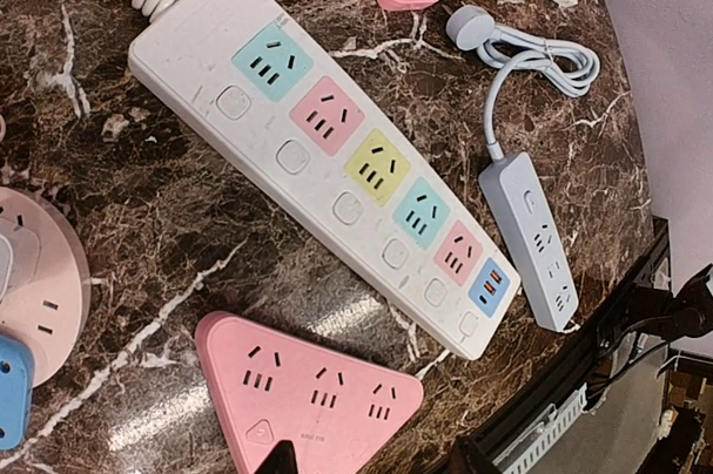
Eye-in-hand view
Someone directly behind the camera, looking where it looks, wants to face the white power strip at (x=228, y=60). Should they turn right or left?
Options: left | right
-> left
Does the white power strip fall inside the right half of the frame?
Options: no | yes
-> no
